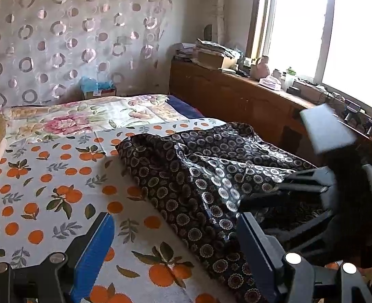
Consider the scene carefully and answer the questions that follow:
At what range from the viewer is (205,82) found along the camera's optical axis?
1.971 m

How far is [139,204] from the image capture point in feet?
0.888

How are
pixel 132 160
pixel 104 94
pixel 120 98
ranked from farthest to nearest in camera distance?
pixel 104 94 → pixel 120 98 → pixel 132 160

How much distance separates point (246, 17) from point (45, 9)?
1.938 m

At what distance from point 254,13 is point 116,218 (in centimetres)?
222.0

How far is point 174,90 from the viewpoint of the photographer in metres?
2.372

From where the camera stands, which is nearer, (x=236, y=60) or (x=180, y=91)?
(x=236, y=60)

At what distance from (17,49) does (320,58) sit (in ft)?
8.652

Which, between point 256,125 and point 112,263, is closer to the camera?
point 112,263

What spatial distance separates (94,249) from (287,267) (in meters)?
0.085

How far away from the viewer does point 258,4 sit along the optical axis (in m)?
1.631

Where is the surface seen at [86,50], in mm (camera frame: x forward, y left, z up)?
(1723, 942, 990)

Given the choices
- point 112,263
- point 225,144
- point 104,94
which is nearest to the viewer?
point 112,263

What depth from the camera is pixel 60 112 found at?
3.835 feet

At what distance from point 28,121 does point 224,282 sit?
131.9cm

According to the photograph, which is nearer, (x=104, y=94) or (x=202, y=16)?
(x=104, y=94)

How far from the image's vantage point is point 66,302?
5.0 cm

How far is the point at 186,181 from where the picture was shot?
0.261m

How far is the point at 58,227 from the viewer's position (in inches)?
8.10

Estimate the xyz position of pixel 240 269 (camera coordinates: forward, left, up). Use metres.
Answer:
(0.188, -0.057, -0.119)

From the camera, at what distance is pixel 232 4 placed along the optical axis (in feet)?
6.122

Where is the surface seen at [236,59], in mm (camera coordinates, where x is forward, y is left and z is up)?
(1885, -491, 894)

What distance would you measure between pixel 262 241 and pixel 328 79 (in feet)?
6.229
